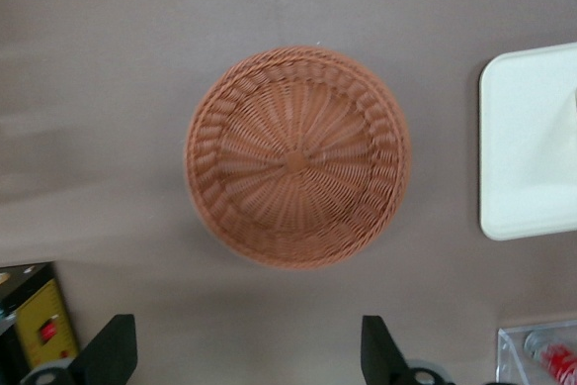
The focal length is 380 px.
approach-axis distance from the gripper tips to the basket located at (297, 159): 39 centimeters
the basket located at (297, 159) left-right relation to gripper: right
